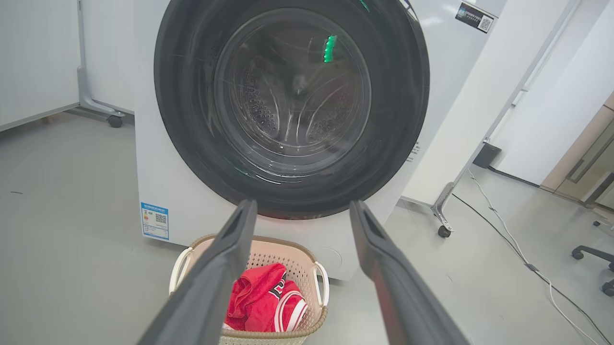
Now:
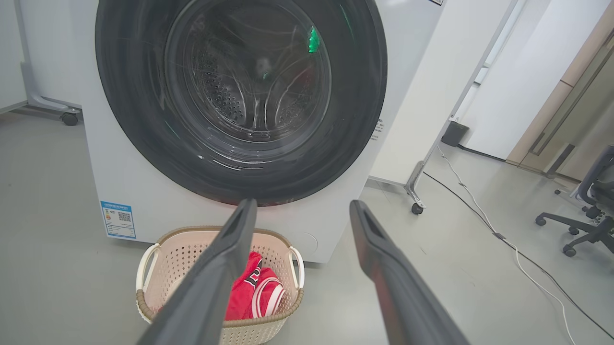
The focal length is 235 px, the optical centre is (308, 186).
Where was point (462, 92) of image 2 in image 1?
[498, 115]
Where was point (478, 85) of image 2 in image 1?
[514, 107]
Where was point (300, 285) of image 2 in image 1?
[324, 303]
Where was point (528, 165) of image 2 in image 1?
[565, 192]
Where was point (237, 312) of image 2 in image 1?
[260, 324]
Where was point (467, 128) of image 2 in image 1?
[499, 150]
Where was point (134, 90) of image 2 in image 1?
[184, 103]
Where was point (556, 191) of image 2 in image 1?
[595, 223]
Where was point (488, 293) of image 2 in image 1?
[519, 328]
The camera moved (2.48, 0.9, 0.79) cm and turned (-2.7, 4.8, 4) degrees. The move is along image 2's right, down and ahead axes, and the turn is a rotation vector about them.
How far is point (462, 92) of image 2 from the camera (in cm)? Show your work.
Same point in image 1: (498, 115)
Lens distortion: small
With the camera's turn undone = (498, 115) rotated by (2.7, -4.8, -4) degrees = (465, 95)
Disparity in x = 465 - 462 = 3 px, too small to triangulate
Depth ≈ 102.2 cm
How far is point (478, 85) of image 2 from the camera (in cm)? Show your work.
Same point in image 1: (514, 107)
Lens distortion: too large to triangulate
Depth ≈ 281.1 cm
